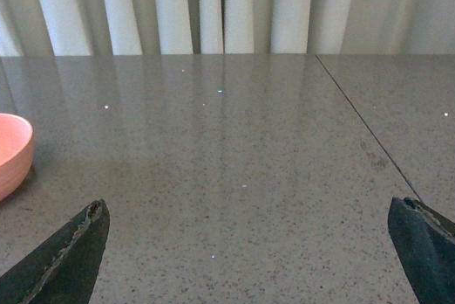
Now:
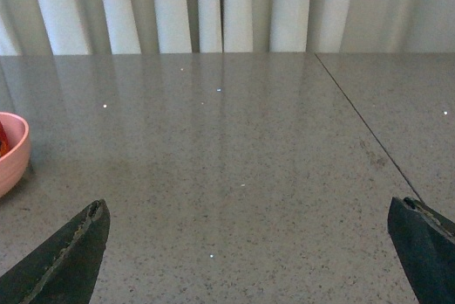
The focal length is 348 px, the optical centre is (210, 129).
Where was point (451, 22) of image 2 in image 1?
[451, 23]
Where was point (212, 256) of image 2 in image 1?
[213, 256]
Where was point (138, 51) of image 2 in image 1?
[139, 53]
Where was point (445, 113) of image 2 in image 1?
[446, 114]
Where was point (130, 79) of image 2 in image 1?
[131, 79]
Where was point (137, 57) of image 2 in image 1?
[138, 58]
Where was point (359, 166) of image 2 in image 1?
[360, 167]
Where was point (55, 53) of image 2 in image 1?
[56, 54]
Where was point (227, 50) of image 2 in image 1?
[228, 51]
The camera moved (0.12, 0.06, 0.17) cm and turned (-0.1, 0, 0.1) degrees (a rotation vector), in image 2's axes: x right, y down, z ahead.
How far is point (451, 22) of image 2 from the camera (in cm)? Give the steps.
Same point in image 1: (451, 23)
Lens distortion: small
Corrected for the turn = (451, 23) rotated by (0.1, 0, -0.1) degrees = (451, 22)
Shift in x = 451 - 451 = 0 px, too small to triangulate
Depth ~ 69.9 cm
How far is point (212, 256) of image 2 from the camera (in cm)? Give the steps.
Same point in image 1: (213, 256)
Lens distortion: small
Corrected for the turn = (213, 256) rotated by (0.1, 0, -0.1) degrees = (213, 255)
Shift in x = 213 - 212 = 1 px, too small to triangulate
Depth ~ 28.0 cm
